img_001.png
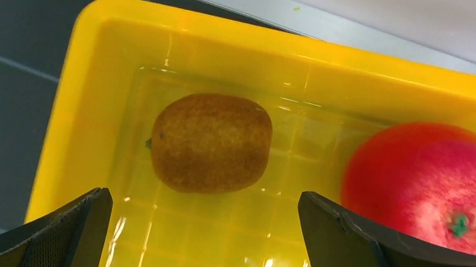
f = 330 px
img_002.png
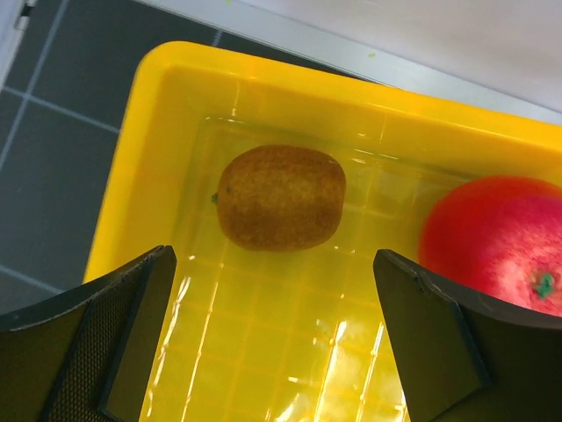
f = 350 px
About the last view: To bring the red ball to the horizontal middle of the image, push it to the left.
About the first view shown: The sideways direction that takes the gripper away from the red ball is left.
